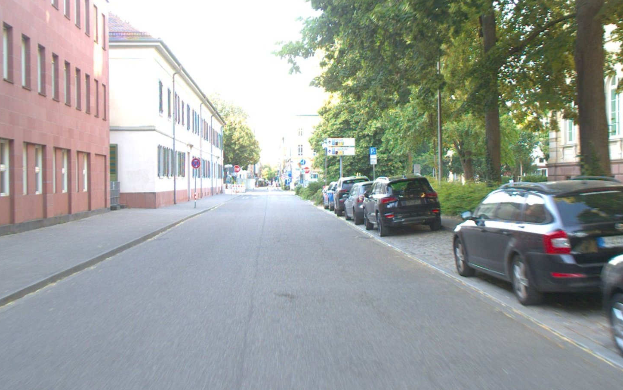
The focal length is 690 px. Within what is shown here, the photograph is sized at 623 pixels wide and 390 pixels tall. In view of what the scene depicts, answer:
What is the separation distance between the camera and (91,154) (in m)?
28.5

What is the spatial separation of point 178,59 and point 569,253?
118ft

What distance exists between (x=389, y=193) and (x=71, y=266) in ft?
32.5

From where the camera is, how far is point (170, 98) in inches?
1641

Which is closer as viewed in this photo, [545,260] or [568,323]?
[568,323]

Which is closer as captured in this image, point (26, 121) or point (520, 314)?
point (520, 314)

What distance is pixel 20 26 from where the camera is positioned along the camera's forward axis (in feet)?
65.4

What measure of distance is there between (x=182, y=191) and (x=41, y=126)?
25.3 meters

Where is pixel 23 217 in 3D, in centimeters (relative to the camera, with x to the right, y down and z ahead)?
(-839, 64, 2018)

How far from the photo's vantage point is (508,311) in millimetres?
8529

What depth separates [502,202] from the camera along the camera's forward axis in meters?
9.75

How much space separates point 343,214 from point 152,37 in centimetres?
1412

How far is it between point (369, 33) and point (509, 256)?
9.30 m

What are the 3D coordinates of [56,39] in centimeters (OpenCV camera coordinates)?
(-870, -504, 2350)

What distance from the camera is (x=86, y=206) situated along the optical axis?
91.4ft

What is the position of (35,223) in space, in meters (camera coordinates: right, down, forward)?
(-8.42, 0.83, 21.15)

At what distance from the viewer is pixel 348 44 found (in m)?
19.1

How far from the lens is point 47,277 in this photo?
35.8 feet

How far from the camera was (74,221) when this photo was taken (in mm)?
25502

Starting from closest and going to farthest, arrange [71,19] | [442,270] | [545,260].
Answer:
[545,260], [442,270], [71,19]

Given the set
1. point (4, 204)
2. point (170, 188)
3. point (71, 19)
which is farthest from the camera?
point (170, 188)

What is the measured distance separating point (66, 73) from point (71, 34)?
4.66ft
